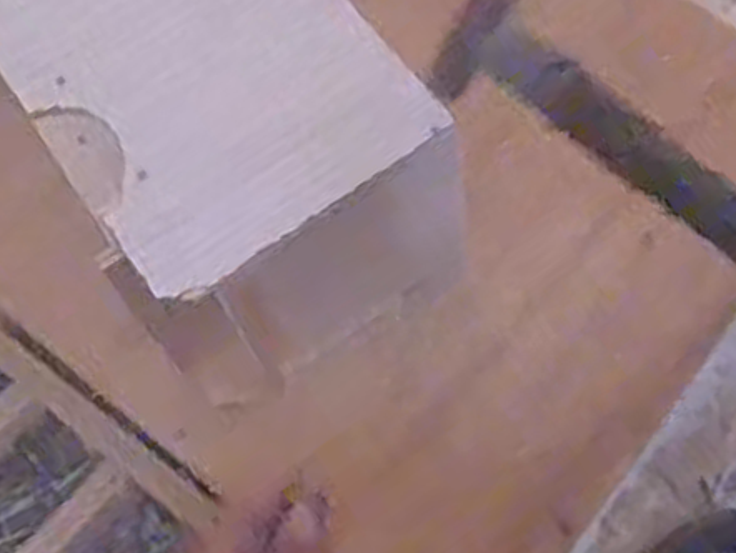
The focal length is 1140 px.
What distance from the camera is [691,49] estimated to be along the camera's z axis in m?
0.58

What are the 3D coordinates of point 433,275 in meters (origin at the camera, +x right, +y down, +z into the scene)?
(0.031, -0.001, 0.535)

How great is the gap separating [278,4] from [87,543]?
1.054 feet

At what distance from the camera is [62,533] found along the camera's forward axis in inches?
24.38

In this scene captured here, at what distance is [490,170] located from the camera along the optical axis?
53.6 centimetres

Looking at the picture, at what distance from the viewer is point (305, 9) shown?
455 millimetres

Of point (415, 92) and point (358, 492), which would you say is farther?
point (358, 492)

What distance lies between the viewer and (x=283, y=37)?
1.483ft

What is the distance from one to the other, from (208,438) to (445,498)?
0.359 feet

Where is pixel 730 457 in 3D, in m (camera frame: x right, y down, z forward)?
(0.201, 0.100, 0.629)

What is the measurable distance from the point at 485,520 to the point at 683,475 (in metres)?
0.17

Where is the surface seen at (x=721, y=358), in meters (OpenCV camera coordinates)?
(0.201, 0.047, 0.641)

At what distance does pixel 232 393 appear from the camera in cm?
52.6

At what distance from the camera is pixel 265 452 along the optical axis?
519 mm

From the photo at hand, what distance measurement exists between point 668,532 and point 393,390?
0.643ft

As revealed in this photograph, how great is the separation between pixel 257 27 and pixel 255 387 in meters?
0.17

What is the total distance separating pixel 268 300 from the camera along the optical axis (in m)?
0.53

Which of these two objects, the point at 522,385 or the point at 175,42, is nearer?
the point at 175,42

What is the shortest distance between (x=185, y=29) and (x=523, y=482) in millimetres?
247

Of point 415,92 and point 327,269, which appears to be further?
point 327,269

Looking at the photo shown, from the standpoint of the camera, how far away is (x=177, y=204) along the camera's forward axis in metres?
0.43
